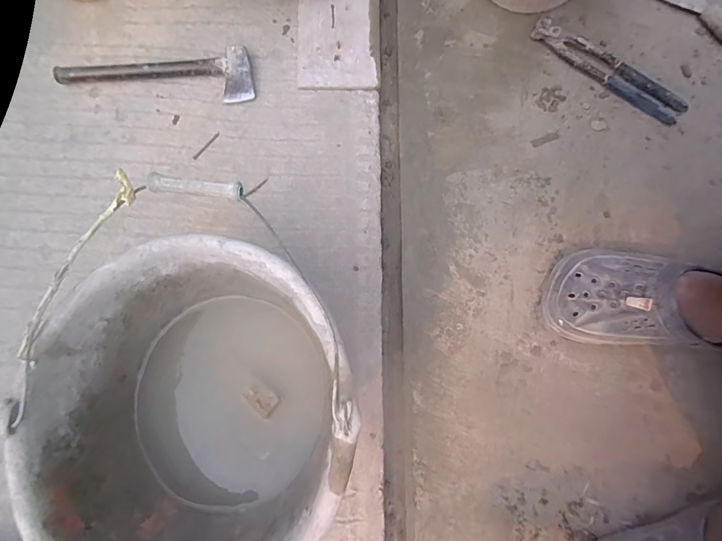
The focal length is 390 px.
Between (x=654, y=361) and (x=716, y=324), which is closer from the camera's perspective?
(x=716, y=324)

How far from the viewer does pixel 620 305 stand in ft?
1.413

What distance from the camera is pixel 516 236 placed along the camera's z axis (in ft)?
1.659

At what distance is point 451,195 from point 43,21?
66.2 cm

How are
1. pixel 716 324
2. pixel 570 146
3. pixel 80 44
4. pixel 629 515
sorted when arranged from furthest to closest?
pixel 80 44, pixel 570 146, pixel 629 515, pixel 716 324

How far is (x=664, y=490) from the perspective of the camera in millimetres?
437

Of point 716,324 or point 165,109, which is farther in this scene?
point 165,109

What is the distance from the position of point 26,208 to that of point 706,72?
0.945 metres

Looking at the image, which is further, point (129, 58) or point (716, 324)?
point (129, 58)

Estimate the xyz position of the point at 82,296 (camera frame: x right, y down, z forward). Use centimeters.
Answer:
(-23.0, 2.1, 31.8)

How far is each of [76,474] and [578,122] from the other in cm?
68.5

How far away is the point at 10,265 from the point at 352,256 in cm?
46.0

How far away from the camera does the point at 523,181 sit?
1.702 ft

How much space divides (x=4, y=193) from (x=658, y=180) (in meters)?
0.886

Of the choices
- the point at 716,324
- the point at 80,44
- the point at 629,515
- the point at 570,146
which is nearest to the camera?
the point at 716,324

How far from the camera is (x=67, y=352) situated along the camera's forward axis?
326 millimetres

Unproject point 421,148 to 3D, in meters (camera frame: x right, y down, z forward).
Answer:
(0.084, -0.171, 0.541)

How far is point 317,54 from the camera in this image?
564 mm

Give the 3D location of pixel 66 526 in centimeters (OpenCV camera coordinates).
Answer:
(-23.2, 20.1, 30.3)

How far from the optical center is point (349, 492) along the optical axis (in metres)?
0.470

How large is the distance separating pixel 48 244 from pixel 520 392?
0.647 meters

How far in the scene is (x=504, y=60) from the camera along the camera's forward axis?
54.8 centimetres

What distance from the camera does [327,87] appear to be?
56.0 cm
